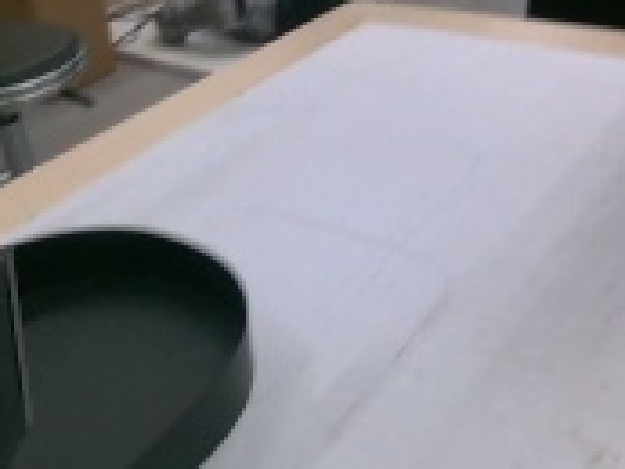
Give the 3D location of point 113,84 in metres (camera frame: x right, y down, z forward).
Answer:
(-0.600, -0.451, 2.350)

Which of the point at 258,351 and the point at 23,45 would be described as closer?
the point at 258,351

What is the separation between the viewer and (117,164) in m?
0.549

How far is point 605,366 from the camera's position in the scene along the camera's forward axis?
331mm

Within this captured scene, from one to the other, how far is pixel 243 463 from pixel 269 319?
8.7 centimetres

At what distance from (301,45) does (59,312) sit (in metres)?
0.437

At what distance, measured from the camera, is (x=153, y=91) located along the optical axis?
7.469 ft

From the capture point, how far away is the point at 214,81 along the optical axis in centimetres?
68.2

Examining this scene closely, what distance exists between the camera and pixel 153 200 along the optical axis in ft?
1.545

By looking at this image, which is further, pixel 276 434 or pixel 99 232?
pixel 99 232

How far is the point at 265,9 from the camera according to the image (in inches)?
94.32

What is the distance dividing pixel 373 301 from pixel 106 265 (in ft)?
0.438

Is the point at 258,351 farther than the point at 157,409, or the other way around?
the point at 258,351

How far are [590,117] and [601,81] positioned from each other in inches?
2.58

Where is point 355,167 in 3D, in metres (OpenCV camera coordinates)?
(0.026, -0.042, 0.492)

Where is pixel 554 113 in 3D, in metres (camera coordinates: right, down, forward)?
(0.166, -0.083, 0.544)

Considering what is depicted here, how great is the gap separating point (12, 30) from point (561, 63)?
109.3cm

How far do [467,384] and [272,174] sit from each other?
210mm

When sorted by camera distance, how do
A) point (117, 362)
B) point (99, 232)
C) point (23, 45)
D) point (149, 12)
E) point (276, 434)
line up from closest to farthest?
point (276, 434) < point (117, 362) < point (99, 232) < point (23, 45) < point (149, 12)

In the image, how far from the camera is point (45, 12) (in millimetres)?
2135

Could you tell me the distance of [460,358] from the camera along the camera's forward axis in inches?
13.38

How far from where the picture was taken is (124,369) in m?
0.343

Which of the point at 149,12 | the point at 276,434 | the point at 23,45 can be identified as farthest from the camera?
the point at 149,12
